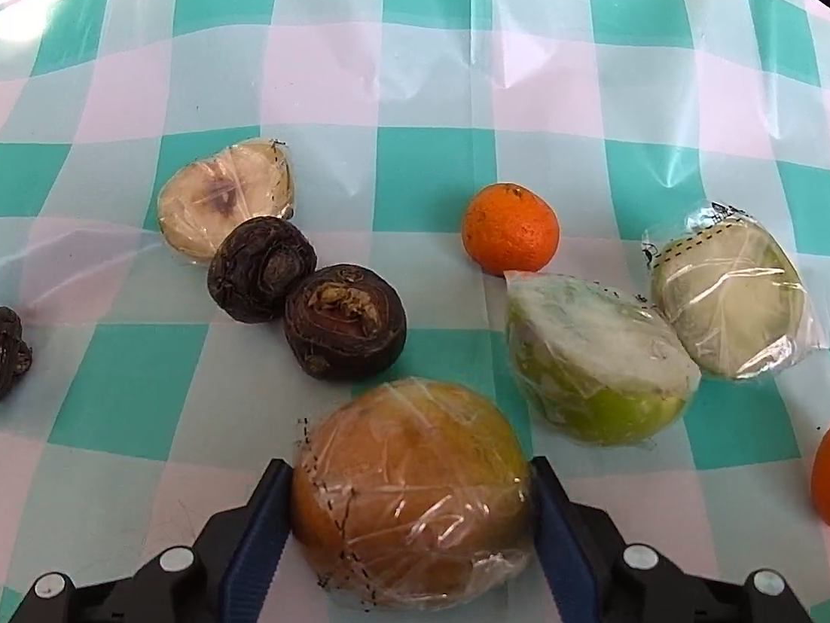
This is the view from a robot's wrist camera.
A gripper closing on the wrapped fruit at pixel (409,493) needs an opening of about 2.2 inches.
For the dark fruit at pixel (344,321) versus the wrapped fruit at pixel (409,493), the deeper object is the dark fruit.
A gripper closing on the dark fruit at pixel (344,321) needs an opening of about 1.5 inches.
